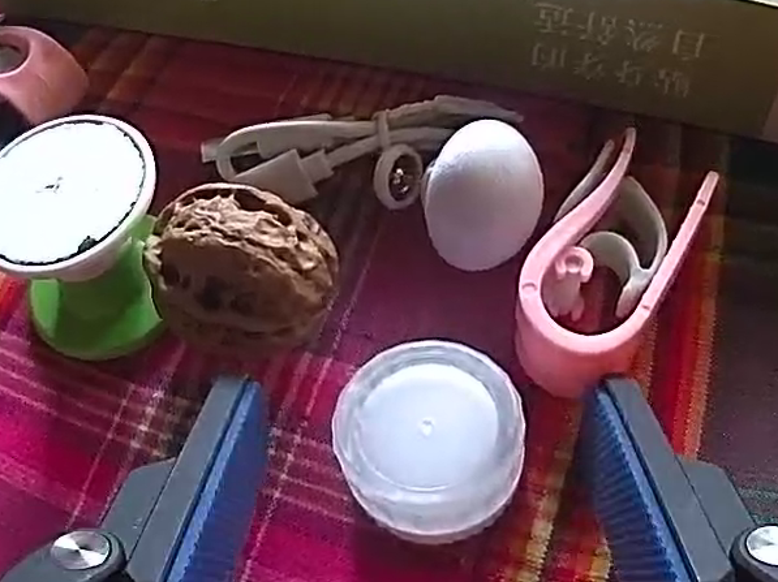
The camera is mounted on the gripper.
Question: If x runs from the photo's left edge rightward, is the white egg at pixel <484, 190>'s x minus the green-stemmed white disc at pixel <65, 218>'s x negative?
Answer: no

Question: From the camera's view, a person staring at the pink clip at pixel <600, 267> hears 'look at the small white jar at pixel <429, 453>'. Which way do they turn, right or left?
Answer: left

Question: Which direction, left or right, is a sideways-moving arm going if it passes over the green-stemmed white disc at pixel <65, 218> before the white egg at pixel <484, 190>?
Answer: right

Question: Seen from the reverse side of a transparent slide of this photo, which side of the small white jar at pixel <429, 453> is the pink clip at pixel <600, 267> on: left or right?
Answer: left

